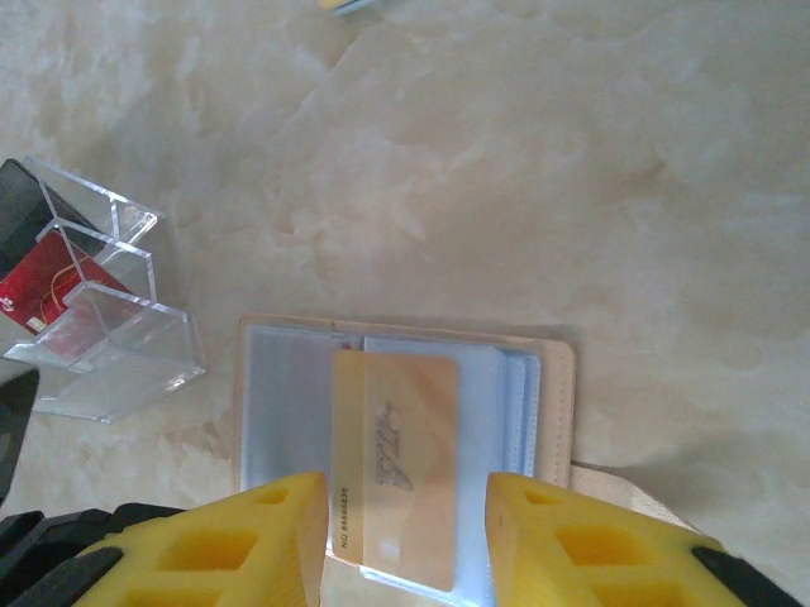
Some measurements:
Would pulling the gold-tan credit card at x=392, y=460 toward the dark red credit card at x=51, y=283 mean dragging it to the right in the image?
no
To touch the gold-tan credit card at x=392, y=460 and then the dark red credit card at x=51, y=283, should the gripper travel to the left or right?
left
